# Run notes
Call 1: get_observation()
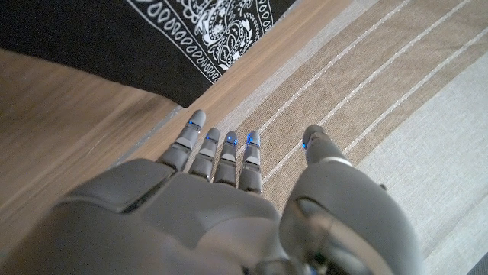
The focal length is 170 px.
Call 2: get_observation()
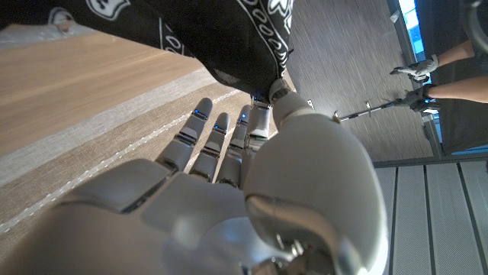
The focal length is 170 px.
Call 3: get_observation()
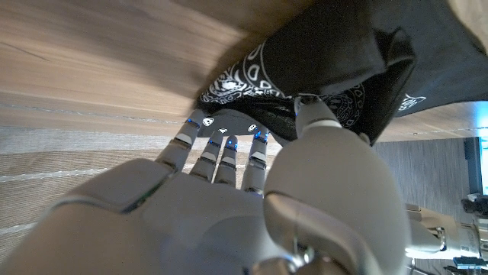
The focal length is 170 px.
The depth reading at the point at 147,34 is 9 cm.
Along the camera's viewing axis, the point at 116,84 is 16 cm out.
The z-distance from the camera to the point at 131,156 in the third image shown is 51 cm.
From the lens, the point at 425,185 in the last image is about 141 cm away.
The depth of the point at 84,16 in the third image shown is 8 cm.
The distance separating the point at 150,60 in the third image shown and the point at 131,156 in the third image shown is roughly 49 cm.
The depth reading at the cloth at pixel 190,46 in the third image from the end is 15 cm.
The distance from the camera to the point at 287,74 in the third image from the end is 52 cm.
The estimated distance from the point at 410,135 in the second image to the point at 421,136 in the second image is 7 cm.
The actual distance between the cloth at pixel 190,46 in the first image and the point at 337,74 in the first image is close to 51 cm.
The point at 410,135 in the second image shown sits 154 cm from the camera.
